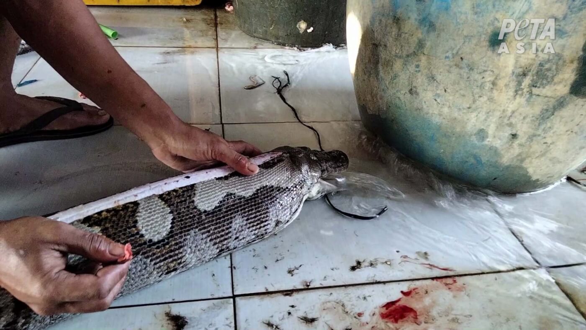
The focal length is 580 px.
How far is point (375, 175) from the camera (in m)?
0.839
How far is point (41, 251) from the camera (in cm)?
52.5
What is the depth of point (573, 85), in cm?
65.7
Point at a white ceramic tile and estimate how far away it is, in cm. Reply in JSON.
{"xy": [372, 242], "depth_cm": 72.0}
